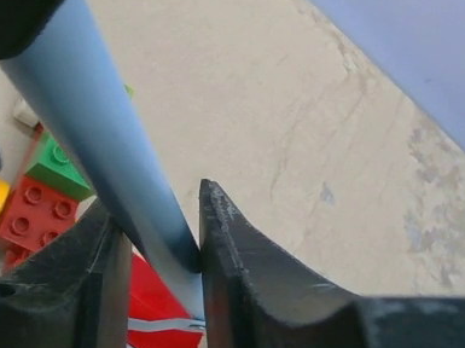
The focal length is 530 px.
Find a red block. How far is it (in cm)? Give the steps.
Location: (38, 215)
Endpoints: (20, 246), (53, 188)
Size in pixels = √((53 − 20)² + (246 − 188)²) = 67 px
True size ≈ 3.1 cm
Distance = focal length × true size / size in pixels = 530 × 3.1 / 67 = 24.5 cm
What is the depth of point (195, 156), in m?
0.35
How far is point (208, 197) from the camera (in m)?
0.13
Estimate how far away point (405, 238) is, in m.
0.45
